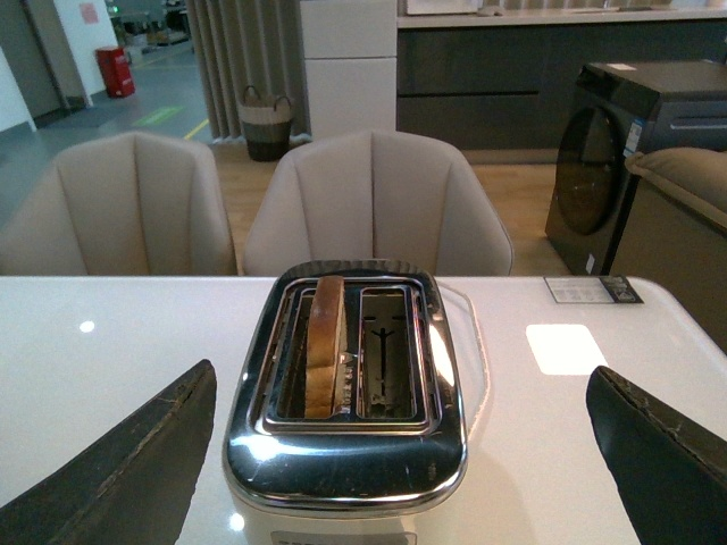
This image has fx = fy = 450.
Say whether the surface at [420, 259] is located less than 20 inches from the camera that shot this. no
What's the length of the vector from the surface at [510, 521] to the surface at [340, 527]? 9.5 inches
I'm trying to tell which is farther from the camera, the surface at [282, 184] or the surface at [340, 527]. the surface at [282, 184]
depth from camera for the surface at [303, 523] 9.9 inches
